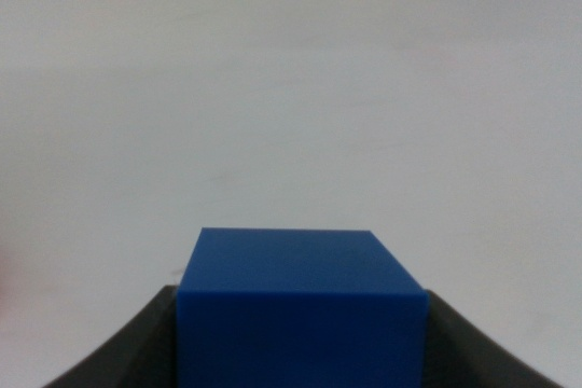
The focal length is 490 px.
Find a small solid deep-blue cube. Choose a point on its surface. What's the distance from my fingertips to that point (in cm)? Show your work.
Where the fingertips would meet: pixel (290, 327), depth ≈ 11.9 cm
Small solid deep-blue cube: pixel (302, 303), depth ≈ 9.7 cm
Forward = object depth − fingertip depth = 9.7 − 11.9 = -2.2 cm
Right of the fingertips ≈ 0.1 cm
Down from the fingertips ≈ -1.1 cm
Distance = √(forward² + right² + down²) = √((-2.2)² + 0.1² + (-1.1)²) = 2.5 cm
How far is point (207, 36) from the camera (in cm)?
27.4
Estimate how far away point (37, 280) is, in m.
0.274
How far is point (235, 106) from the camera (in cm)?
27.7
